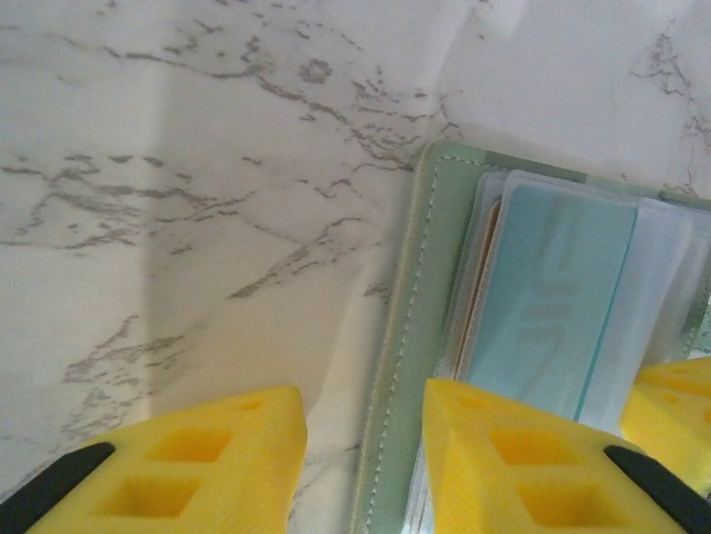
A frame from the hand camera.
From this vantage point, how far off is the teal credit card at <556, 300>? About 11.0 centimetres.
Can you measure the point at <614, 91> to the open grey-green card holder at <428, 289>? About 8.0 centimetres.
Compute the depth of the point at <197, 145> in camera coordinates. About 6.7 centimetres.
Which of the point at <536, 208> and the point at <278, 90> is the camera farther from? The point at <536, 208>.
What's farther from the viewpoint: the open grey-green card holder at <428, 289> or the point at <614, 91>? The point at <614, 91>.
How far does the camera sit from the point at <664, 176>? About 14.4 centimetres.
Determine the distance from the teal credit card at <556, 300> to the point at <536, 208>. About 2.8 centimetres.
